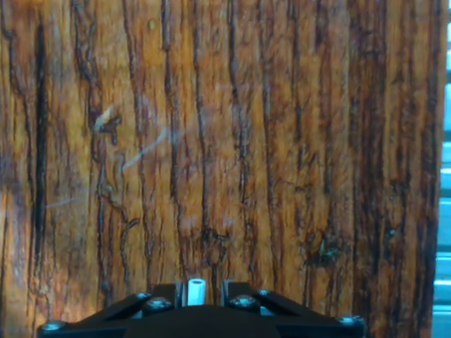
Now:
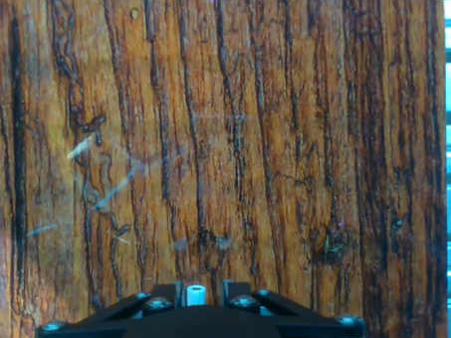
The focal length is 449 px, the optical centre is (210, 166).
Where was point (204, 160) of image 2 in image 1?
[211, 163]
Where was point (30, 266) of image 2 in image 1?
[46, 251]
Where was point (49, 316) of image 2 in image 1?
[61, 297]
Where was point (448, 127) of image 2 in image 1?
[445, 145]
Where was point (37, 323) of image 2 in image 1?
[50, 302]
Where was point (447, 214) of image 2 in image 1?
[438, 226]
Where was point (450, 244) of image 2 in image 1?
[439, 254]
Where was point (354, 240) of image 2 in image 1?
[348, 245]
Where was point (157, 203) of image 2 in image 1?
[165, 200]
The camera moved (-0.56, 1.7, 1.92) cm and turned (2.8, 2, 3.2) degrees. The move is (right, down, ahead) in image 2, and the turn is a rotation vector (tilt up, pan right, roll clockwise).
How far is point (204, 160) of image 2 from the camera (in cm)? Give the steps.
In image 1: (211, 163)
Lens distortion: small
Without the rotation = (211, 163) rotated by (-2.8, -2, -3.2) degrees = (196, 185)
Disparity in y = 185 - 160 = 25 px
Pixels from centre = 185 - 166 = 19 px
Depth = (focal length * move down - pixels from centre * move ahead) / disparity = (449 * 1.7 - 19 * 1.92) / 25 = (763.3 - 36.48) / 25 = 726.82 / 25 = 29.1 cm
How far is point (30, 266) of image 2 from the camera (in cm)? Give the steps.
In image 1: (46, 251)
Lens distortion: small
Without the rotation = (46, 251) rotated by (-2.8, -2, -3.2) degrees = (32, 285)
Disparity in y = 285 - 266 = 19 px
Pixels from centre = 285 - 166 = 119 px
Depth = (focal length * move down - pixels from centre * move ahead) / disparity = (449 * 1.7 - 119 * 1.92) / 19 = (763.3 - 228.48) / 19 = 534.82 / 19 = 28.1 cm
